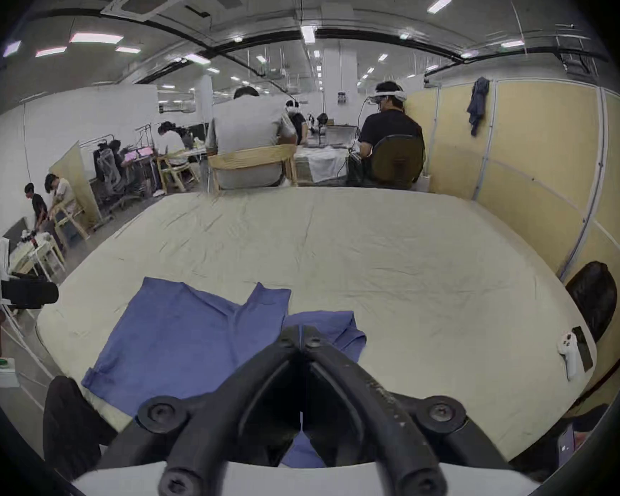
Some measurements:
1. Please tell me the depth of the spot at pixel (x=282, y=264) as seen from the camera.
0.532 m.
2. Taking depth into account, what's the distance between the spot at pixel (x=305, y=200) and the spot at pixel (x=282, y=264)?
0.450 m.
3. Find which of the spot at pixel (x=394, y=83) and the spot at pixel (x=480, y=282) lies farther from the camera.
The spot at pixel (x=394, y=83).
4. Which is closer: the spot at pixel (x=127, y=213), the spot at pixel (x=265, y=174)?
The spot at pixel (x=265, y=174).
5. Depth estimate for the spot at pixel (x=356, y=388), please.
0.061 m.
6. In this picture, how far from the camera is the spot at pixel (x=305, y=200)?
0.897 m.
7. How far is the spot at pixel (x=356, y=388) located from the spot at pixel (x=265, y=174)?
1.149 m.
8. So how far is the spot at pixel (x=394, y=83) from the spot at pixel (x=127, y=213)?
3.760 m.
